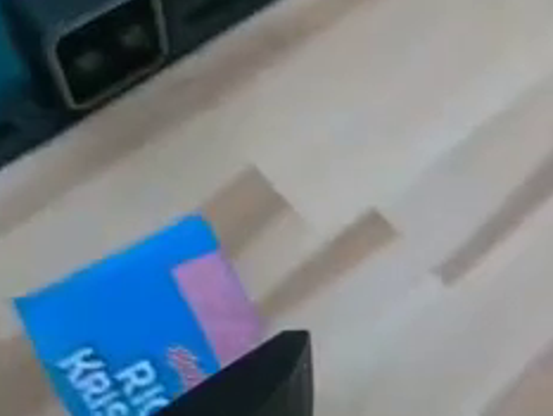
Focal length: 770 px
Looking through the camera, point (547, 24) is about 35.6 centimetres away.
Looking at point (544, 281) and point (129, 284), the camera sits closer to point (129, 284).
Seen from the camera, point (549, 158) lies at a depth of 32.8 centimetres.
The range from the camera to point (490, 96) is 33.9 centimetres.
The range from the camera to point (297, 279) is 30.2 centimetres.
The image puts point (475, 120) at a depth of 33.3 centimetres.
